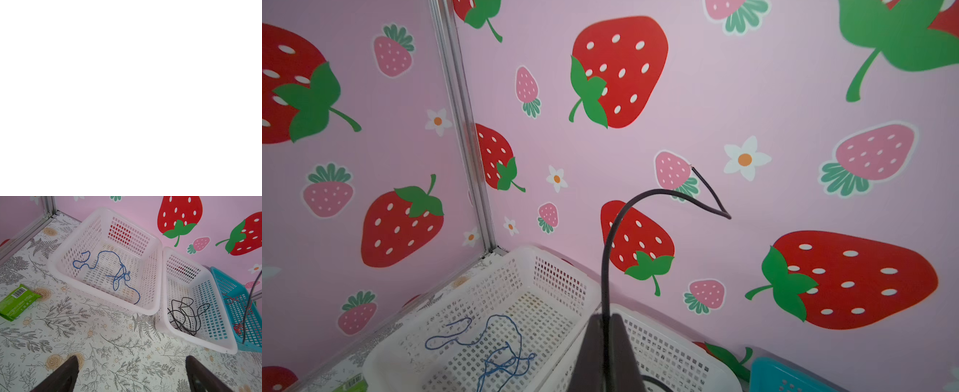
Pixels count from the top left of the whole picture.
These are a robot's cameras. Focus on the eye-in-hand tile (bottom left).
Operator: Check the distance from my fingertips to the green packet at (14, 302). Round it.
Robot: I estimate 30 cm.
